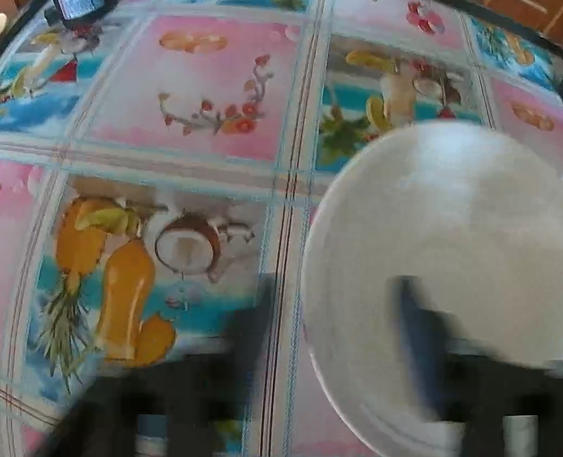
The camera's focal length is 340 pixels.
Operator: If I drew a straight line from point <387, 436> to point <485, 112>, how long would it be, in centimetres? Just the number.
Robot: 23.2
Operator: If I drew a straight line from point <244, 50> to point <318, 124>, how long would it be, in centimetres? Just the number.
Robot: 8.1
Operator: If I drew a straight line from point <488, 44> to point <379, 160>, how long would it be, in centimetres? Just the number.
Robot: 25.3
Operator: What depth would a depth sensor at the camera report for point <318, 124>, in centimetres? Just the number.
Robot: 19.1
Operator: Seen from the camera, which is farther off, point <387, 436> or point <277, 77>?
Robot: point <277, 77>
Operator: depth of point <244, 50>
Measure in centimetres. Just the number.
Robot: 21.0
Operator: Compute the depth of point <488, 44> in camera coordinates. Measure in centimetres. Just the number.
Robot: 24.5
